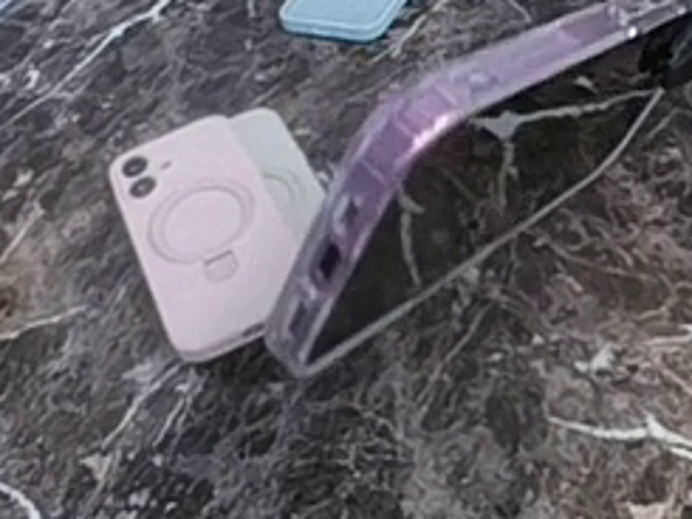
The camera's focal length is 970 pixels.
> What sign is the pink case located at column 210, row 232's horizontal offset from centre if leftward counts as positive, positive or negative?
positive
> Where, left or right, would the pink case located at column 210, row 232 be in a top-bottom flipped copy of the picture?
left
